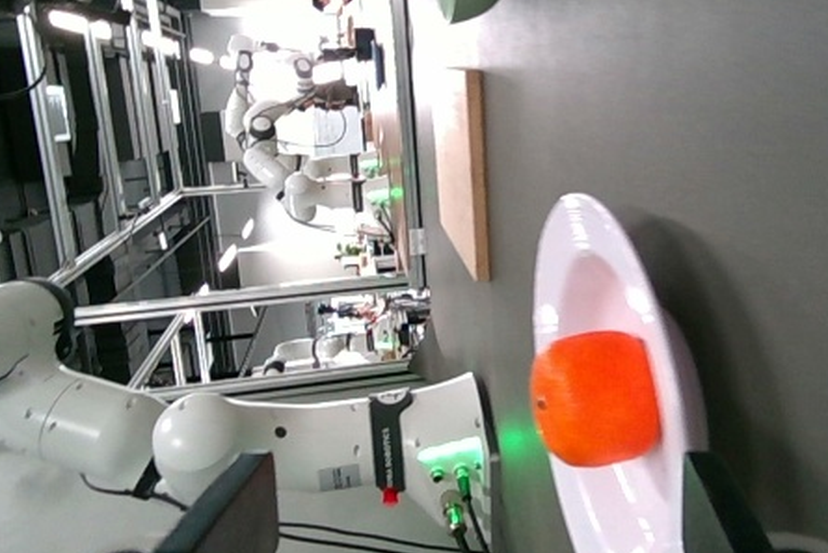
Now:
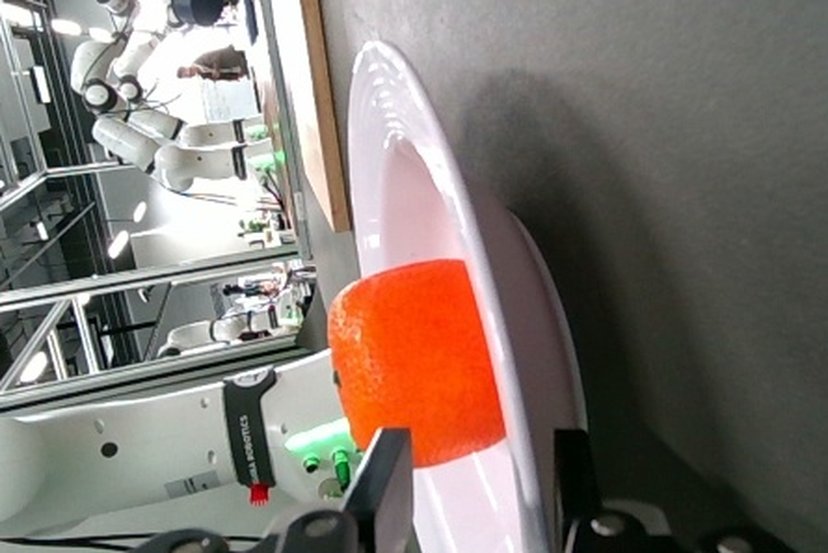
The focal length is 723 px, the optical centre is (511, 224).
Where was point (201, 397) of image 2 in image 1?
[351, 405]
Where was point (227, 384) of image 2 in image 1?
[373, 400]
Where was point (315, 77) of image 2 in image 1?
[472, 155]
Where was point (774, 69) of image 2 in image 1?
[816, 276]
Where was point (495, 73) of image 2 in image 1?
[657, 217]
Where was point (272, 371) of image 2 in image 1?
[409, 393]
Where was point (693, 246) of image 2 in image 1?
[775, 346]
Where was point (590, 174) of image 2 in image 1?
[719, 295]
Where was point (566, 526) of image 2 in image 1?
on the gripper
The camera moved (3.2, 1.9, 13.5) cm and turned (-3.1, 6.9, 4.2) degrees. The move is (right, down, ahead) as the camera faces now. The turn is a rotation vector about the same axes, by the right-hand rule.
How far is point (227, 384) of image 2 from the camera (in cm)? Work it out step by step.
Same point in image 1: (373, 400)
Lens distortion: small
Corrected for the turn = (373, 400) rotated by (3.1, -6.9, -4.2) degrees = (295, 377)
Disparity in x = 295 - 227 = 68 px
Pixels from centre = 295 - 511 = -216 px
Depth = (focal length × move right - pixels from centre × move ahead) / disparity = (723 × 3.2 - (-216) × 13.5) / 68 = (2313.6 - (-2916)) / 68 = 5229.6 / 68 = 76.9 cm
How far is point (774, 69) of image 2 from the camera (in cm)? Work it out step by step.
Same point in image 1: (816, 276)
Lens distortion: small
Corrected for the turn = (816, 276) rotated by (3.1, -6.9, -4.2) degrees = (719, 217)
Disparity in y = 217 - 69 = 148 px
Pixels from centre = 217 - 224 = -7 px
Depth = (focal length × move down - pixels from centre × move ahead) / disparity = (723 × 1.9 - (-7) × 13.5) / 148 = (1373.7 - (-94.5)) / 148 = 1468.2 / 148 = 9.9 cm
